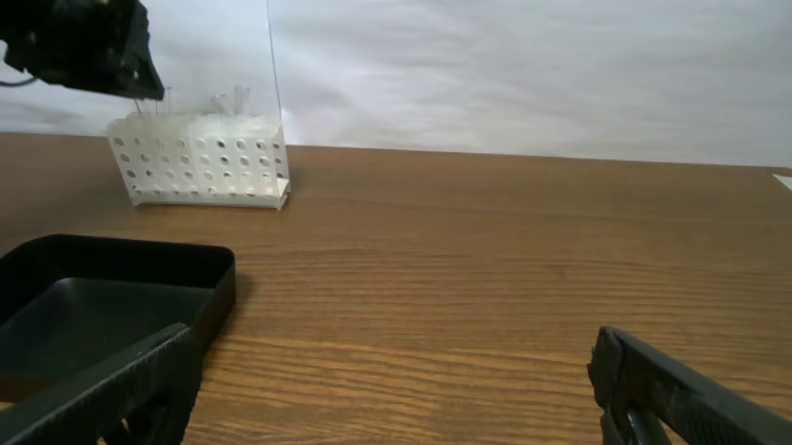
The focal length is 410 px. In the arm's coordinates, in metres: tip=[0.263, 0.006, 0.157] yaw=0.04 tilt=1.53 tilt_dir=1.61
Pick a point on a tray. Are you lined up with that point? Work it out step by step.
Tray: at (111, 297)
Where the gripper would land if it went straight down: below the image
Offset right in the image ~ -0.242 m
Offset up in the image ~ 0.188 m
Image right, in the arm's axes = (cos(yaw), sin(yaw)) = (cos(0.04), sin(0.04)) = (0.999, 0.040)
Image up, in the arm's axes = (-sin(yaw), cos(yaw)) = (-0.040, 0.999)
Move = offset right * image right + offset up * image up = -0.242 * (0.999, 0.040) + 0.188 * (-0.040, 0.999) = (-0.249, 0.178) m
New position = tip + move = (0.263, 0.006) + (-0.249, 0.178) = (0.014, 0.184) m
Distance to move = sqrt((-0.249)**2 + 0.178**2) = 0.306 m
Lined up (within 0.02 m)? 0.306 >= 0.02, so no
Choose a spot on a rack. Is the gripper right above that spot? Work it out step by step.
Rack: at (203, 161)
Where the gripper would land if it went straight down: below the image
Offset right in the image ~ -0.218 m
Offset up in the image ~ 0.348 m
Image right, in the arm's axes = (cos(yaw), sin(yaw)) = (cos(0.04), sin(0.04)) = (0.999, 0.040)
Image up, in the arm's axes = (-sin(yaw), cos(yaw)) = (-0.040, 0.999)
Move = offset right * image right + offset up * image up = -0.218 * (0.999, 0.040) + 0.348 * (-0.040, 0.999) = (-0.232, 0.339) m
New position = tip + move = (0.263, 0.006) + (-0.232, 0.339) = (0.031, 0.345) m
Distance to move = sqrt((-0.232)**2 + 0.339**2) = 0.411 m
Lined up (within 0.02 m)? 0.411 >= 0.02, so no
